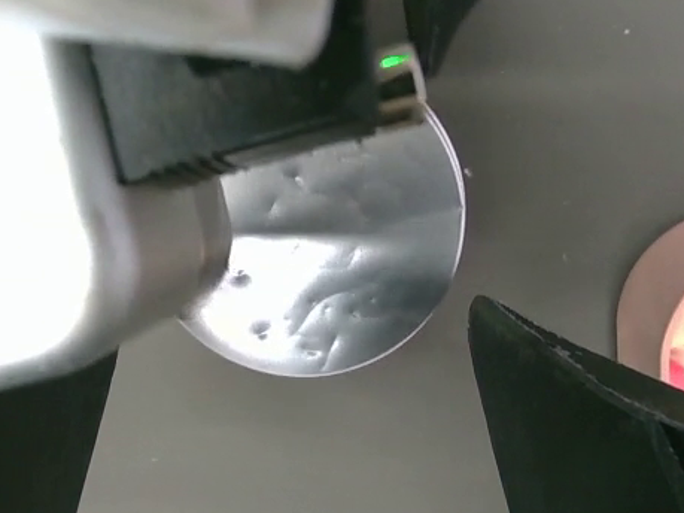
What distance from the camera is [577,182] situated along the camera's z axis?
200 mm

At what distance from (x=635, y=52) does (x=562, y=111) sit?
2.8 cm

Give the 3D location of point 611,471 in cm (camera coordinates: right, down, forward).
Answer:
(3.8, 3.1, 8.6)

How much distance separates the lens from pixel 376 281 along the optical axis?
5.81 inches

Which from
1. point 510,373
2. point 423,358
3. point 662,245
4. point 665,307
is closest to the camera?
point 510,373

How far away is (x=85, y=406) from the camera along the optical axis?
0.408ft

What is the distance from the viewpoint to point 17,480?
0.095 m

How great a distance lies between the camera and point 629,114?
19.4 centimetres

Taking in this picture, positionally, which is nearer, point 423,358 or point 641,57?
point 641,57

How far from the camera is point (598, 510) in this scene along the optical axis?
9.0 cm

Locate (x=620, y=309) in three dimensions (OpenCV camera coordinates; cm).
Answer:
(9.3, 1.8, 20.2)

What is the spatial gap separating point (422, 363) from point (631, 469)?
0.140 metres

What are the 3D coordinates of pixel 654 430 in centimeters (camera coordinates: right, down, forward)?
(3.9, 2.2, 7.7)

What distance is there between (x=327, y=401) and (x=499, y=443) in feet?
0.344

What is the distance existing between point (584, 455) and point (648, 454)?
0.057ft

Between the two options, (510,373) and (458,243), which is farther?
(458,243)

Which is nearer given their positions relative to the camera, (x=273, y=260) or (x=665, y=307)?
(x=273, y=260)

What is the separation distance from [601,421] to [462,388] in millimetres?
135

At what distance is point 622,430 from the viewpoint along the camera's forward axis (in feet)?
0.274

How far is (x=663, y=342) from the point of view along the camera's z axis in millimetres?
169

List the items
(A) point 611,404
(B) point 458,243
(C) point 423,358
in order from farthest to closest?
(C) point 423,358 > (B) point 458,243 > (A) point 611,404

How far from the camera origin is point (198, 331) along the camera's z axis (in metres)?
0.153

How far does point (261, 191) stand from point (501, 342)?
0.216 feet
